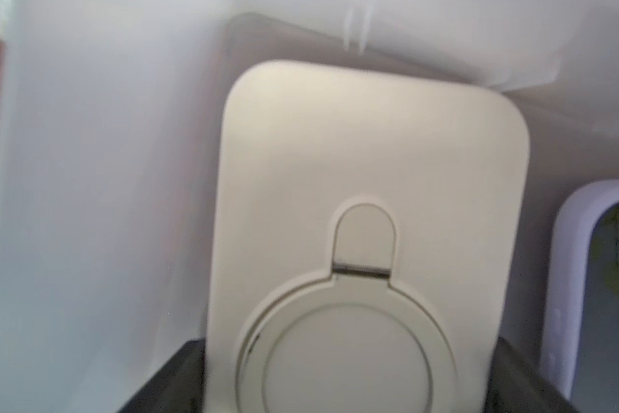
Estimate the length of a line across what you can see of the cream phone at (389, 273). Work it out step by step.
True span ≈ 6.9 cm
Opposite edges: (212, 259), (506, 283)
Span in pixels = √((506 - 212)² + (283 - 259)²) = 295 px
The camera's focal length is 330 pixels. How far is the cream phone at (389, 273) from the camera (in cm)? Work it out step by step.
Depth = focal length × true span / span in pixels = 330 × 6.9 / 295 = 7.7 cm
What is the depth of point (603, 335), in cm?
9.7
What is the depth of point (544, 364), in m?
0.095
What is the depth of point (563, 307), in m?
0.092
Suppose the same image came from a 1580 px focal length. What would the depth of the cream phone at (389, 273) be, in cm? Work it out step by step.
Depth = focal length × true span / span in pixels = 1580 × 6.9 / 295 = 37.0 cm
